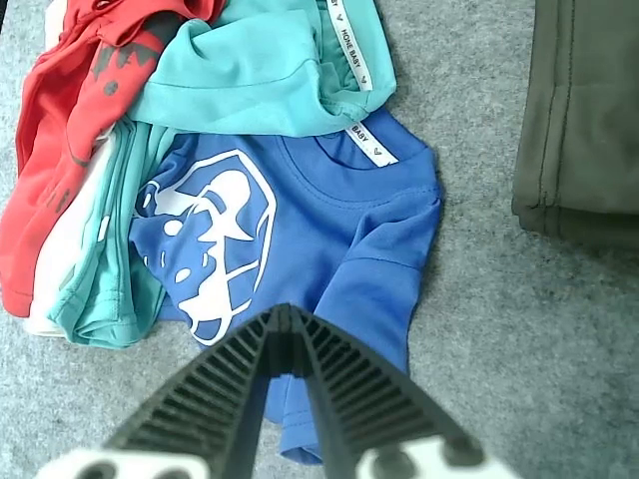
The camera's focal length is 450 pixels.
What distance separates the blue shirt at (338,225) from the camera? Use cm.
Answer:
~26.6 cm
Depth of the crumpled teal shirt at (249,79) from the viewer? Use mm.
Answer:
~271 mm
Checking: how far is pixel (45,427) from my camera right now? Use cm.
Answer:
~32.2 cm
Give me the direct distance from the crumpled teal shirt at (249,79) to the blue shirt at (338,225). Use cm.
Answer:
~10.3 cm
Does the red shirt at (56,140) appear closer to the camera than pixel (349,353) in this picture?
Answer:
no
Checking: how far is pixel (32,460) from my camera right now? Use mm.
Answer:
~321 mm
